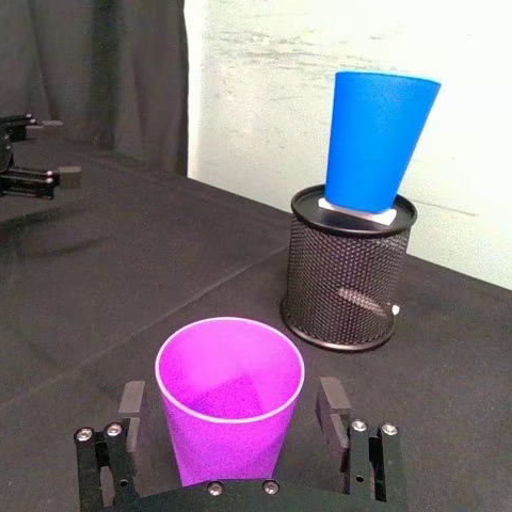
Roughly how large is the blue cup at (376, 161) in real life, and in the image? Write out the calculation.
True size ~ 8.2 cm
Endpoints: (370, 212), (388, 74)
Size in pixels = sqrt((388 - 370)**2 + (212 - 74)**2) = 139 px
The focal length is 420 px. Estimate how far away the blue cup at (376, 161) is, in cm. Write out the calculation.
Distance from the camera = focal length * true size / size in pixels = 420 * 8.2 / 139 = 24.8 cm
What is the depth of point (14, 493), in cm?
21.0
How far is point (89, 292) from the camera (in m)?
0.370
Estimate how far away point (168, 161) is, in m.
0.981
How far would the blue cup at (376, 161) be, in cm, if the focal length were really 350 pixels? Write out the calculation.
Distance from the camera = focal length * true size / size in pixels = 350 * 8.2 / 139 = 20.6 cm
